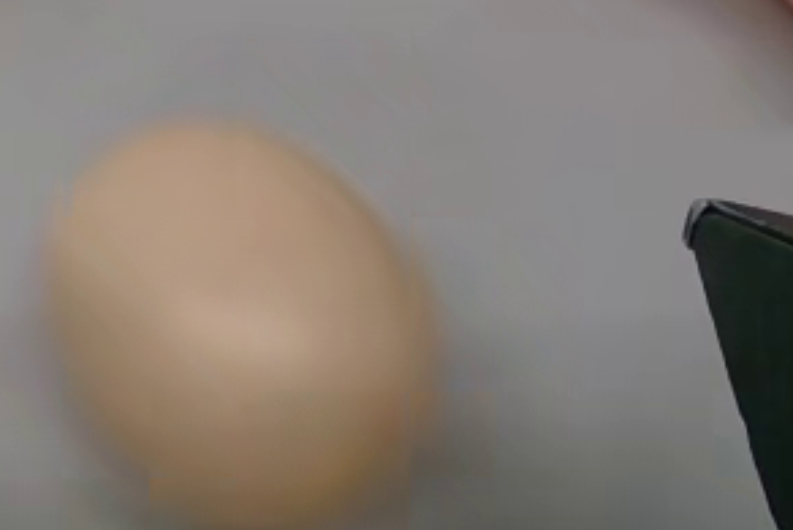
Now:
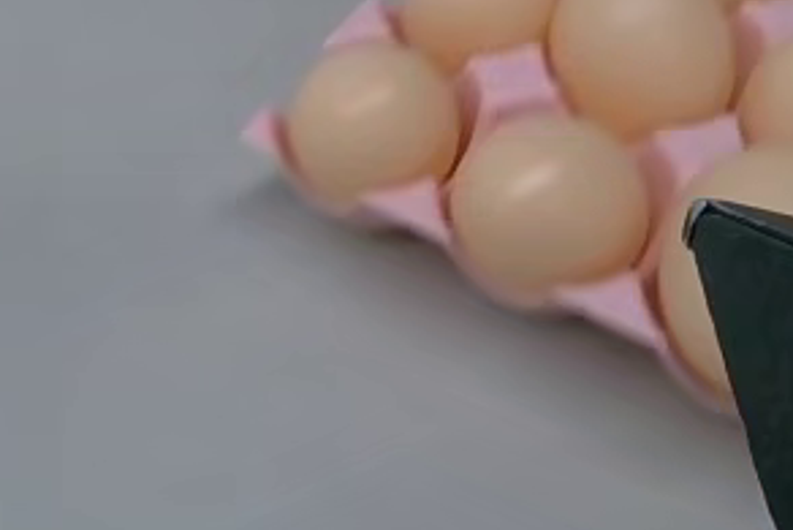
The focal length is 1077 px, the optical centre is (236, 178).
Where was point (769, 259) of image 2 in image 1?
on the gripper
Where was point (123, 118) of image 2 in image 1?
out of view
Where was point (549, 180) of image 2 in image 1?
out of view
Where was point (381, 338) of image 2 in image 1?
out of view
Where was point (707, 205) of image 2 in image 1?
on the gripper
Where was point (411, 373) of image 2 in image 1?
out of view
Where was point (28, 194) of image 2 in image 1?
out of view
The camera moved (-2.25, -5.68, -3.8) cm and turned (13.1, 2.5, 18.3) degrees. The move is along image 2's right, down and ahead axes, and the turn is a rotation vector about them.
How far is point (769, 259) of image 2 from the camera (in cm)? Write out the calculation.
Same point in image 1: it moves with the camera, so can't triangulate
Depth ≈ 9.1 cm
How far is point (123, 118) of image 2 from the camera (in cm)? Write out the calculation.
Same point in image 1: out of view, so can't triangulate
Depth ≈ 28.2 cm
